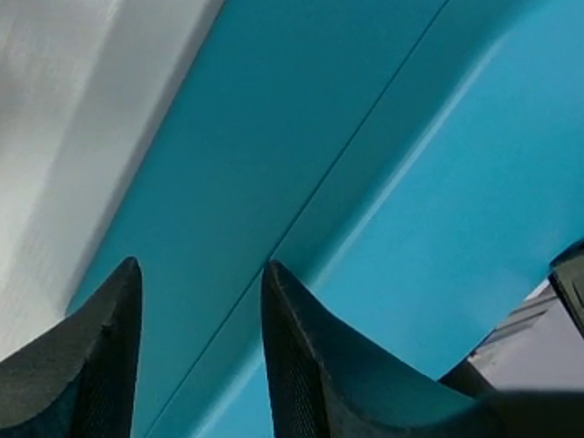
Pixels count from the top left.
In this image, the depth of the spot at pixel (19, 182) is roughly 6.3 inches.
Along the camera's viewing axis, the spot at pixel (448, 189) is 6.0 inches out.
Between the spot at pixel (421, 300) and the spot at pixel (144, 55), the greater distance from the camera belongs to the spot at pixel (421, 300).
The vector from the spot at pixel (421, 300) to the spot at pixel (54, 222) has a length of 4.2 inches.
Between the spot at pixel (90, 397) and the spot at pixel (54, 222), the one that lies farther from the camera is the spot at pixel (54, 222).
